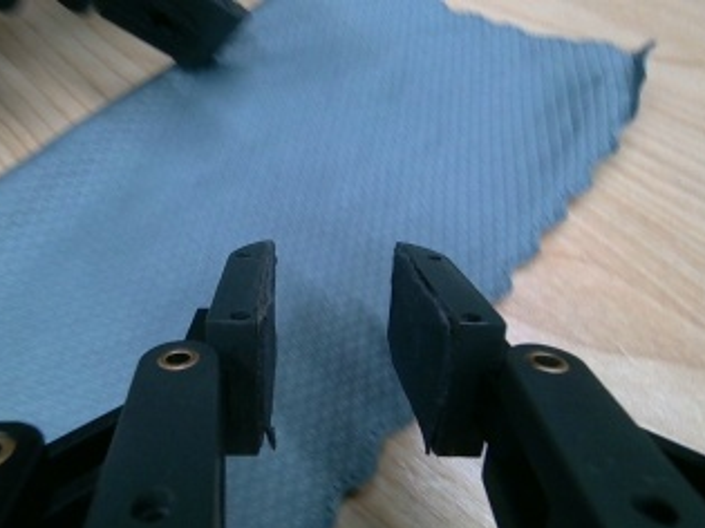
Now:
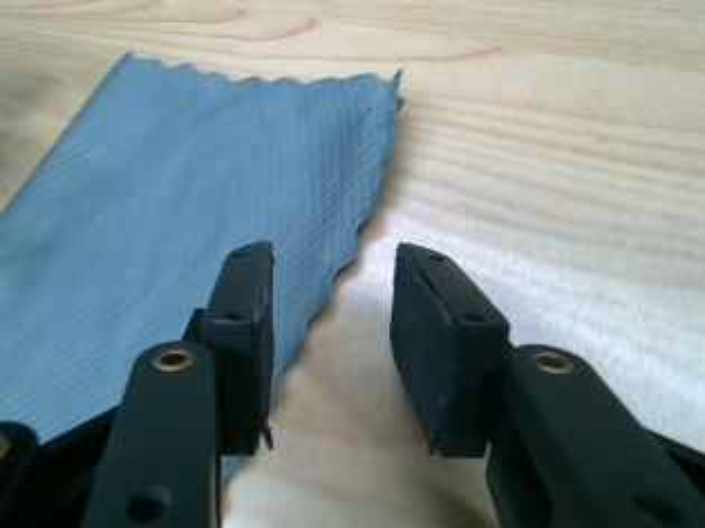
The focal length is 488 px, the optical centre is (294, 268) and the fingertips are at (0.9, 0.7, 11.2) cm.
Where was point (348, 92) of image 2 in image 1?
[581, 54]
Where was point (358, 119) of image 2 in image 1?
[593, 78]
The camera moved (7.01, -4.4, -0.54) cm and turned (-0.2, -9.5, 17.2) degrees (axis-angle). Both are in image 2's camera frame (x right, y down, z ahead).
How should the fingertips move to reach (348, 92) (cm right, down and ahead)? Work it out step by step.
In image 1: (581, 54)
Lens distortion: small
Corrected for the turn = (581, 54) rotated by (0.2, 9.5, -17.2) degrees = (612, -68)
Disparity in x = 612 - 348 = 264 px
Pixels from centre = 612 - 294 = 318 px
Depth = (focal length · move right - pixels from centre · move ahead) / disparity = (488 · 7.01 - 318 · (-0.54)) / 264 = (3420.88 - (-171.72)) / 264 = 3592.6 / 264 = 13.6 cm
Right of the camera = (x - centre x) · depth / focal length = (348 - 294) · 13.6 / 488 = 1.5 cm
Down from the camera = (y - centre y) · depth / focal length = (92 - 268) · 13.6 / 488 = -4.9 cm
From the fingertips = (right, down, depth) - fingertips = (1.5, -4.9, 13.6) - (0.9, 0.7, 11.2) = (0.6, -5.6, 2.4) cm
Is that point where the fingertips would close? no
